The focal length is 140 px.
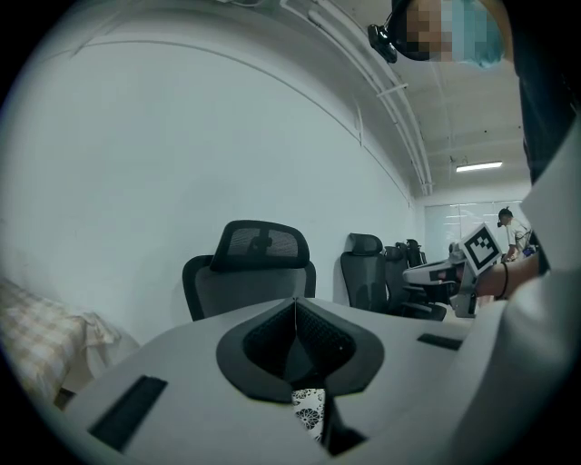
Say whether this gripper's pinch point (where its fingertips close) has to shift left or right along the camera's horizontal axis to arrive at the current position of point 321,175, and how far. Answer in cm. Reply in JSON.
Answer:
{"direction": "right", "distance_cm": 17.9}

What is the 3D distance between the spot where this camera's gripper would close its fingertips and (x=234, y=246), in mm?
353

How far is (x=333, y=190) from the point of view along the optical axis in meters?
0.891

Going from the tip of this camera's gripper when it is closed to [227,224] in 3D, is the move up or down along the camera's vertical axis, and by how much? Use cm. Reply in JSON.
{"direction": "up", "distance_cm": 7.3}

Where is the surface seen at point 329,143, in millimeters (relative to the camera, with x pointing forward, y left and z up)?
(897, -278, 655)

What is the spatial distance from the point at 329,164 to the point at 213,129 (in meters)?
0.731

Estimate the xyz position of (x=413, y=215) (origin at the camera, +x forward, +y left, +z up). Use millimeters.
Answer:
(2839, -3100, 402)

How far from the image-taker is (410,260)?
1904mm

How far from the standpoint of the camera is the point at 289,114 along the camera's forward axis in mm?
689

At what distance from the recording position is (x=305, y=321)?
0.091 m

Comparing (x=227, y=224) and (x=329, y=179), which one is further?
(x=329, y=179)

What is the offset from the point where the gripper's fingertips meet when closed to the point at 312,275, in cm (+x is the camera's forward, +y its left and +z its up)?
(50.1, -8.6, -15.0)

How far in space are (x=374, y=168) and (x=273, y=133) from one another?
4.242 ft

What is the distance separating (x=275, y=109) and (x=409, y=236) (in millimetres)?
3331

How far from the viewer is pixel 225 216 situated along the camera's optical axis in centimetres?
50.3

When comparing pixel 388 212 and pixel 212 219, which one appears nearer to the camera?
pixel 212 219

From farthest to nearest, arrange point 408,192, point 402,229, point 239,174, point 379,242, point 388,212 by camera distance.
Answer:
point 408,192, point 402,229, point 388,212, point 379,242, point 239,174

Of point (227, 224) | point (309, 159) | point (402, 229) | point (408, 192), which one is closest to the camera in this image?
point (227, 224)

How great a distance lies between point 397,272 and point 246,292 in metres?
1.672

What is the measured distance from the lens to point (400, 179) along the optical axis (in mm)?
2157

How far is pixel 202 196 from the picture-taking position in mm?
452

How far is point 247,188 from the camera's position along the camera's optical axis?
21.89 inches

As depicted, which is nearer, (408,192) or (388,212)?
(388,212)

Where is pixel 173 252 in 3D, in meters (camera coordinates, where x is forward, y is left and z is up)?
(0.390, 0.414, -0.072)

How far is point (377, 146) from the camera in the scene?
4.959 feet

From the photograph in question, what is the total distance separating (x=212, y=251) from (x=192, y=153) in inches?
15.22

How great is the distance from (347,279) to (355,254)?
192 millimetres
